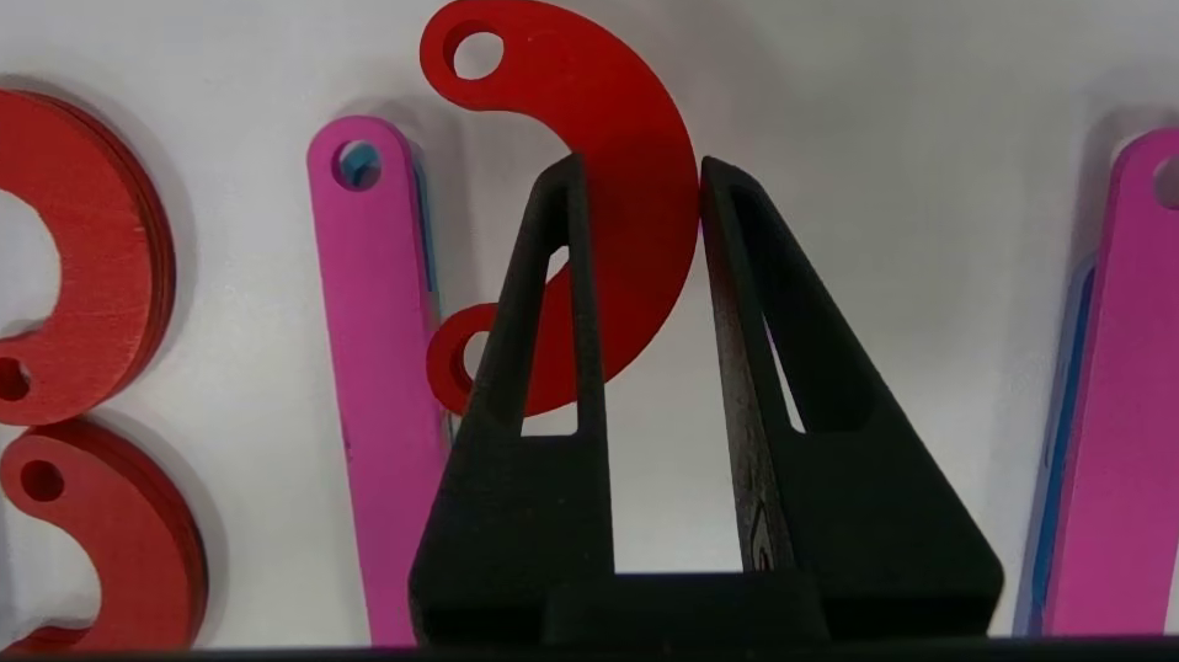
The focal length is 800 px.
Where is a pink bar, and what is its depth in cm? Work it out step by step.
Position in the image: (364, 218)
Opposite edges: (337, 386), (424, 375)
Apparent size = √((424 - 337)² + (386 - 375)²) = 88 px
Real size ≈ 1.8 cm
Depth = focal length × real size / apparent size = 800 × 1.8 / 88 = 16.4 cm
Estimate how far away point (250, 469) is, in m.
0.171
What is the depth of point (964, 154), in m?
0.149
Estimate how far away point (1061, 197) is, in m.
0.148
